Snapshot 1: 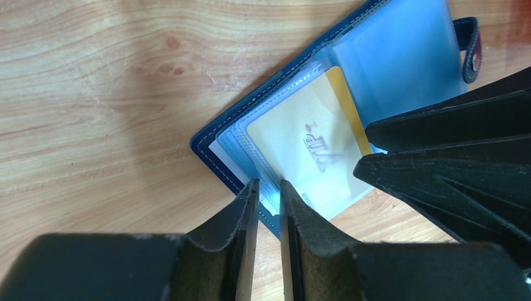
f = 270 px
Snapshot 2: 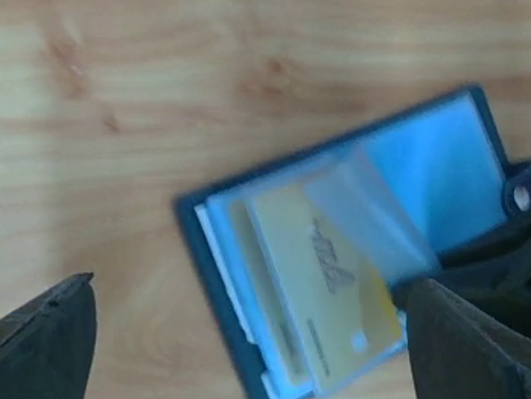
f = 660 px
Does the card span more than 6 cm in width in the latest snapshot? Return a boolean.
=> false
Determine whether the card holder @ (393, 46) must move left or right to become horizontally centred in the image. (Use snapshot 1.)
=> left
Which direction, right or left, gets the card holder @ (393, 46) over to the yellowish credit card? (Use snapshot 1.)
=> left
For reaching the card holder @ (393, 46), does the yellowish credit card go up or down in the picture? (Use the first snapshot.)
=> up
